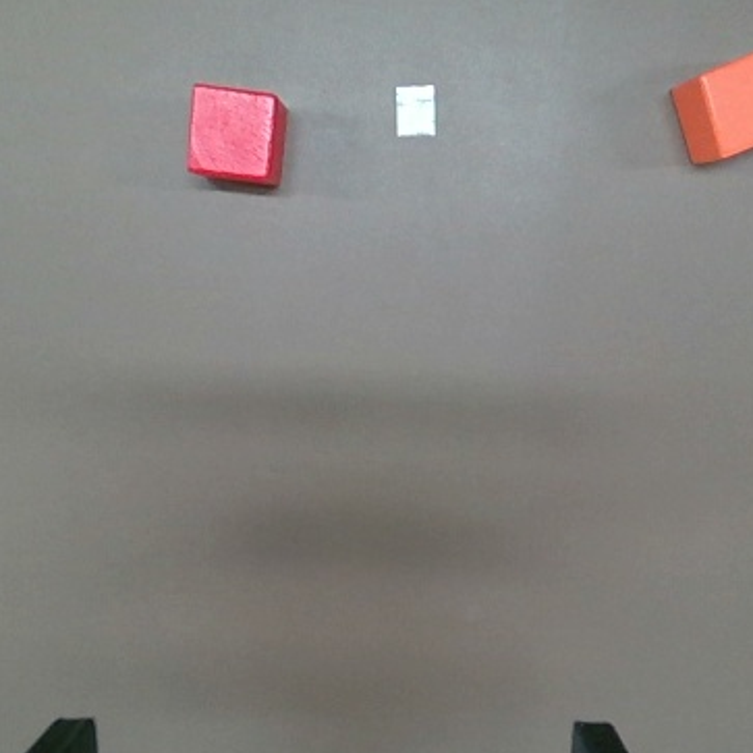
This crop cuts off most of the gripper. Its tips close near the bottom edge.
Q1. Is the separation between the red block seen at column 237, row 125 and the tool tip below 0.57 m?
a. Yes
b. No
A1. a

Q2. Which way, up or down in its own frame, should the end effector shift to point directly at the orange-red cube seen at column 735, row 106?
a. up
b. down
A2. a

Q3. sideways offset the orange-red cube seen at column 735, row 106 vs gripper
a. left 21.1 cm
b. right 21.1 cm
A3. b

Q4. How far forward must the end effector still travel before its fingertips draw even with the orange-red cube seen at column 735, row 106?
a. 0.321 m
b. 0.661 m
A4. a

